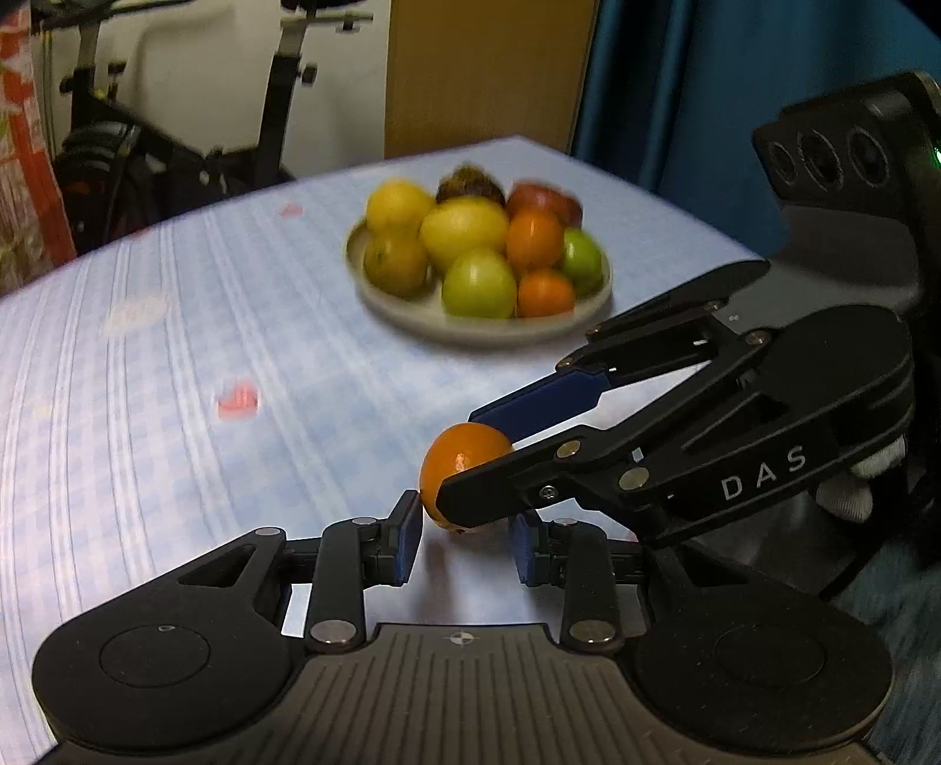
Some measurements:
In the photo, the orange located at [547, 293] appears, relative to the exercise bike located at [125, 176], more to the right.
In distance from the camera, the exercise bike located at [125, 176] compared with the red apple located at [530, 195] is farther.
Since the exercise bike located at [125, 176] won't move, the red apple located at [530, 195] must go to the left in the image to meet it.
